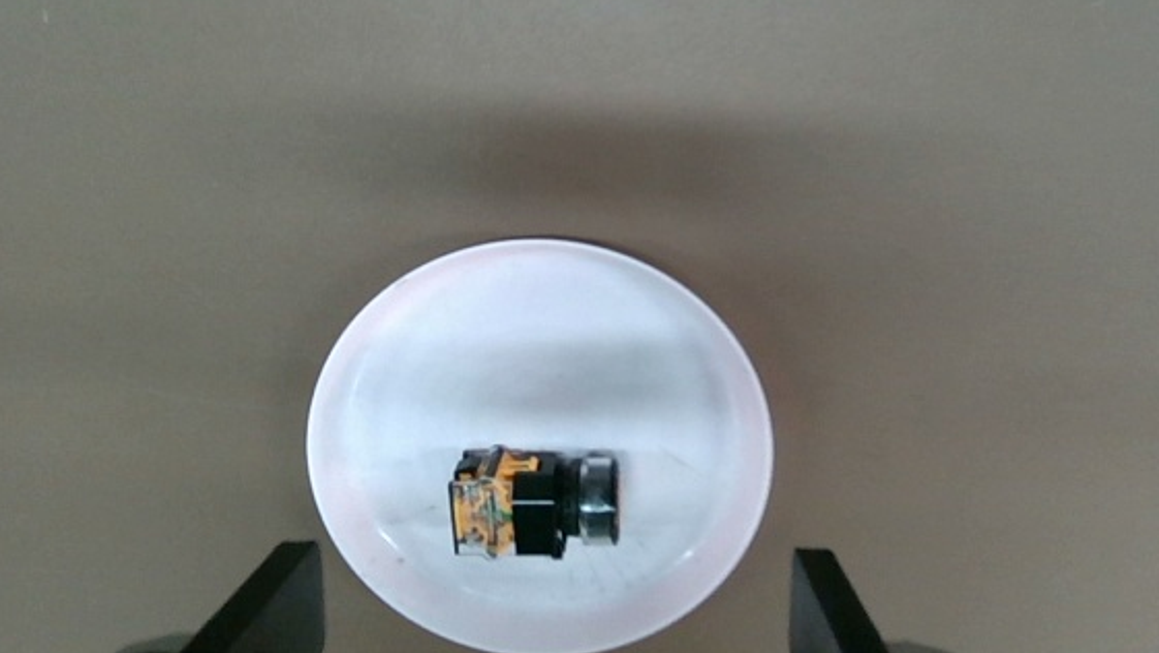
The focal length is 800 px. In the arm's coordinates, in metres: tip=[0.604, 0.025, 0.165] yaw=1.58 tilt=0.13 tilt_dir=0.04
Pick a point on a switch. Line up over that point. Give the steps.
Switch: at (519, 505)
Spot straight below the gripper: (583, 327)
Offset right in the image ≈ -0.026 m
Offset up in the image ≈ -0.063 m
Image right, in the arm's axes = (cos(yaw), sin(yaw)) = (cos(1.58), sin(1.58)) = (-0.009, 1.000)
Image up, in the arm's axes = (-sin(yaw), cos(yaw)) = (-1.000, -0.009)
Move = offset right * image right + offset up * image up = -0.026 * (-0.009, 1.000) + (-0.063) * (-1.000, -0.009) = (0.063, -0.025) m
Goal = tip + move = (0.604, 0.025) + (0.063, -0.025) = (0.667, 0.000) m
Distance to move = sqrt(0.063^2 + (-0.025)^2) = 0.068 m
Already lined up (within 0.02 m)? 0.068 >= 0.02, so no
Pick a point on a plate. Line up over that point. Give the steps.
Plate: at (548, 335)
Spot straight below the gripper: (583, 327)
Offset right in the image ≈ -0.014 m
Offset up in the image ≈ -0.003 m
Image right, in the arm's axes = (cos(yaw), sin(yaw)) = (cos(1.58), sin(1.58)) = (-0.009, 1.000)
Image up, in the arm's axes = (-sin(yaw), cos(yaw)) = (-1.000, -0.009)
Move = offset right * image right + offset up * image up = -0.014 * (-0.009, 1.000) + (-0.003) * (-1.000, -0.009) = (0.003, -0.014) m
Goal = tip + move = (0.604, 0.025) + (0.003, -0.014) = (0.607, 0.011) m
Distance to move = sqrt(0.003^2 + (-0.014)^2) = 0.014 m
Already lined up (within 0.02 m)? 0.014 < 0.02, so yes
